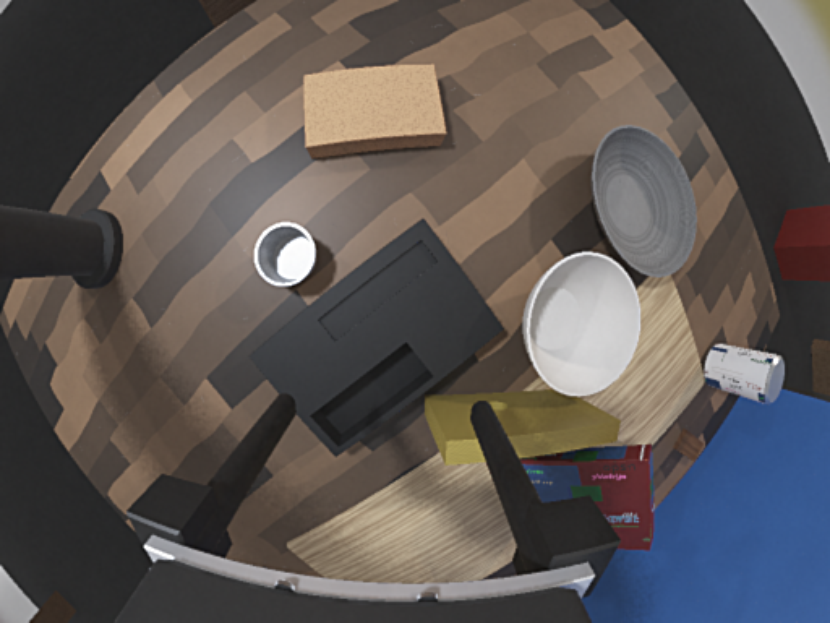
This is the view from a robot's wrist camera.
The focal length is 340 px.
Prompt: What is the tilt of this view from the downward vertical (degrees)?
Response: 8°.

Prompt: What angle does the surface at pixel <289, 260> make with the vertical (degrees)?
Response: 90°.

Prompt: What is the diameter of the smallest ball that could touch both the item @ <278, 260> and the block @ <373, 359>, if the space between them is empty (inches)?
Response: 0.8 in.

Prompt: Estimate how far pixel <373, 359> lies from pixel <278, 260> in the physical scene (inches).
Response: 5.0 in.

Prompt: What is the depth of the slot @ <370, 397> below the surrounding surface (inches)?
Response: 1.1 in.

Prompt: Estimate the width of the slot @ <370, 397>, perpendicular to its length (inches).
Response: 1.5 in.

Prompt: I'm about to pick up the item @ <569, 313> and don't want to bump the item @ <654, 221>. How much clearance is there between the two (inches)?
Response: 1.1 in.

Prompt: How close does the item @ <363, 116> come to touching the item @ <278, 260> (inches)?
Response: 2.8 in.

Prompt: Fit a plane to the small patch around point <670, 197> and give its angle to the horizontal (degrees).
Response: 44°.

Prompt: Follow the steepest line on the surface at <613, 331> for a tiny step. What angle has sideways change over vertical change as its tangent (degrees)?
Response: 24°.

